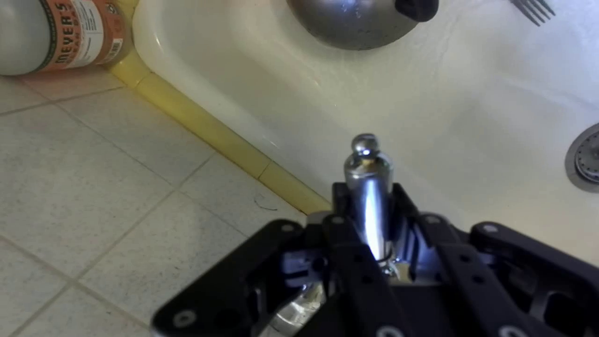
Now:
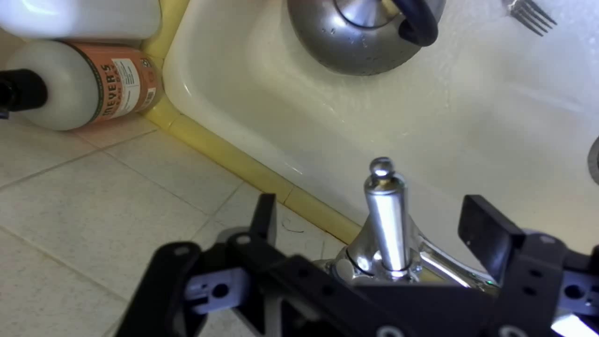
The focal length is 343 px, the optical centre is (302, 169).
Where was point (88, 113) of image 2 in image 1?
[37, 58]
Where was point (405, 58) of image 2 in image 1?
[398, 35]
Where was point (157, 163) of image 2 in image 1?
[120, 124]
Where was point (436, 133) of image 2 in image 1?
[422, 118]
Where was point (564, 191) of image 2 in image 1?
[539, 186]
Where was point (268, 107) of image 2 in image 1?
[249, 75]
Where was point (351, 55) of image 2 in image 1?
[342, 25]
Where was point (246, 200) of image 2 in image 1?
[218, 172]
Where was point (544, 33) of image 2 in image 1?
[542, 24]
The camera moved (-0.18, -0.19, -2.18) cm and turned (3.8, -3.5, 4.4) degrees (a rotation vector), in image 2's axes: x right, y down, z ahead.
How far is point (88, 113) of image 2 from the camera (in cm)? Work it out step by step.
In image 1: (37, 58)
Lens distortion: small
Without the rotation = (37, 58) rotated by (-3.8, 3.5, -4.4) degrees = (67, 105)
Disparity in x = 67 - 88 = -21 px
Pixels from centre = 67 - 302 = -235 px
Depth = (focal length × move right - pixels from centre × move ahead) / disparity = (343 × (-0.18) - (-235) × (-2.18)) / (-21) = (-61.74 - 512.3) / (-21) = -574.04 / (-21) = 27.3 cm
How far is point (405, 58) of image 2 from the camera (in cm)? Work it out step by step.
In image 1: (398, 35)
Lens distortion: small
Without the rotation = (398, 35) rotated by (-3.8, 3.5, -4.4) degrees = (409, 51)
Disparity in y = 51 - 58 = -7 px, too small to triangulate
Depth ≈ 40.6 cm
